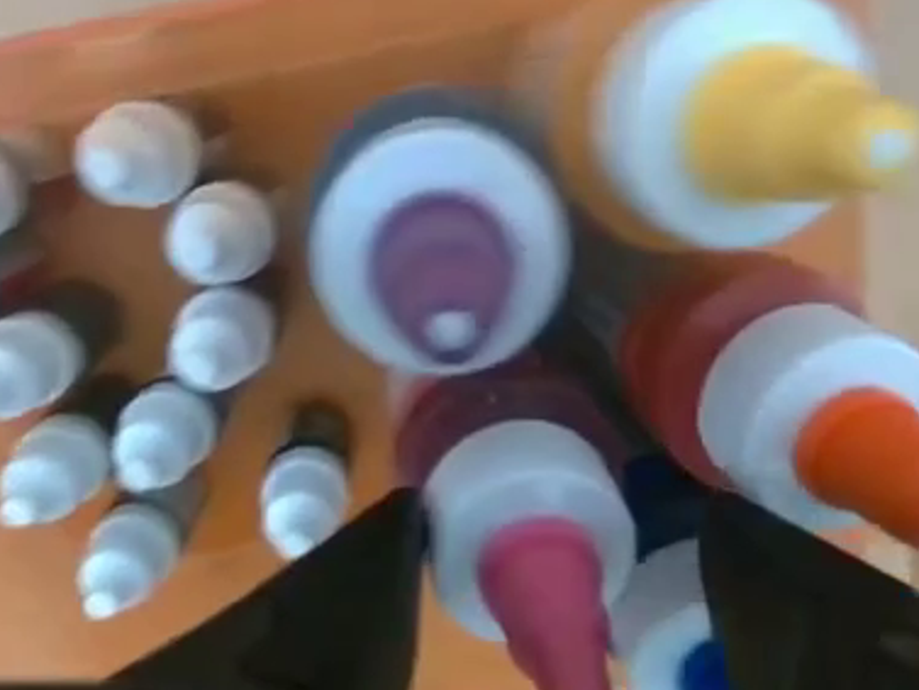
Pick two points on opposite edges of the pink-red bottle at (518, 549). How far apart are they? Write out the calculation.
Real span: about 2.6 cm
Edge pixels: (431, 566), (632, 528)
Span in the image = sqrt((632 - 431)^2 + (566 - 528)^2) = 205 px
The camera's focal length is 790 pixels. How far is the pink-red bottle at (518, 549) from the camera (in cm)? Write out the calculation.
Depth = focal length * real span / span in the image = 790 * 2.6 / 205 = 10.0 cm
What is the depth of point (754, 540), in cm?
9.2
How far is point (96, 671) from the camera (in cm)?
21.8
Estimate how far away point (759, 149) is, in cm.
7.2
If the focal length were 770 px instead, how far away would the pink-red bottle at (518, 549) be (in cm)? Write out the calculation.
Depth = focal length * real span / span in the image = 770 * 2.6 / 205 = 9.8 cm
